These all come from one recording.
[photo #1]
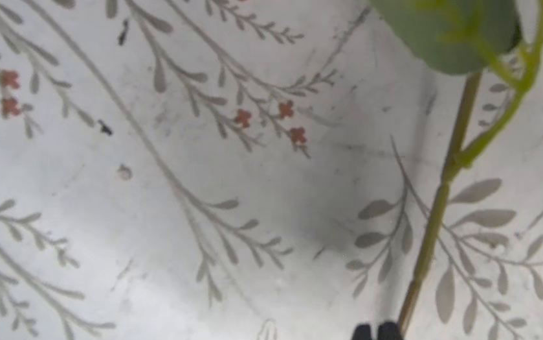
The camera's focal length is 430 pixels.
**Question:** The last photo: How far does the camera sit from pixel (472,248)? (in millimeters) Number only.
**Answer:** 113

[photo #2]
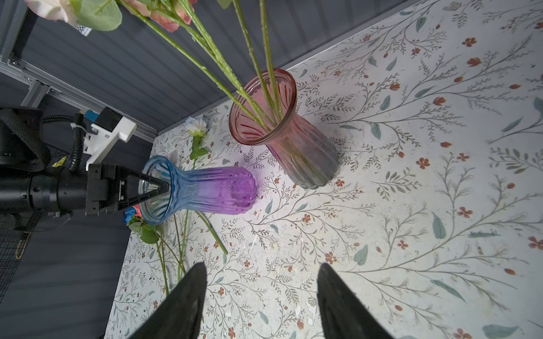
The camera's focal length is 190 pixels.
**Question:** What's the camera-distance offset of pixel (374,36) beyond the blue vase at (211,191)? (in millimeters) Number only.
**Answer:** 67

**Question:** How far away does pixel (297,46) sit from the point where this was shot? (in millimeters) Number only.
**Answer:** 532

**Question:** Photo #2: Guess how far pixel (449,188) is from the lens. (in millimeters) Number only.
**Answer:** 275

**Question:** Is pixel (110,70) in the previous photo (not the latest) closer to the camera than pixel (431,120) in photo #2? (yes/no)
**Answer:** Yes.

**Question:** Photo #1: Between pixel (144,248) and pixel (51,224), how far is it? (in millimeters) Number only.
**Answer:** 21

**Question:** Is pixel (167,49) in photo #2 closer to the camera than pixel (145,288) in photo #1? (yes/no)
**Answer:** No.

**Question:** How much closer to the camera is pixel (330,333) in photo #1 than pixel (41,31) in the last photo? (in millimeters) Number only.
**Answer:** 383

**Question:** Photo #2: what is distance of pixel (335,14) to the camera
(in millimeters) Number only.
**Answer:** 456

